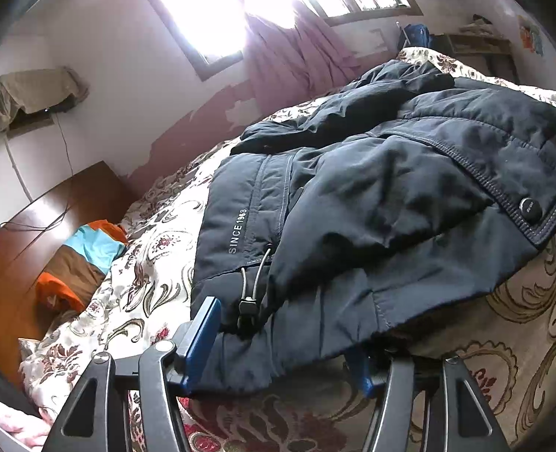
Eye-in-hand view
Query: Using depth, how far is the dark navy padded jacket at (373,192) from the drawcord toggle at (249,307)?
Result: ~9.2 centimetres
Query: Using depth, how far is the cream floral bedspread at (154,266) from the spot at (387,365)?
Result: ~22.7 centimetres
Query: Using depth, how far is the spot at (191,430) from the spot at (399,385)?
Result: ~11.7 centimetres
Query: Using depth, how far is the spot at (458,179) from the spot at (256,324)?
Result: ~13.6 centimetres
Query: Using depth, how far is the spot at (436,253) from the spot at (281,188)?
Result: ~14.8 centimetres
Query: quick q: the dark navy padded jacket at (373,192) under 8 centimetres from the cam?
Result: no
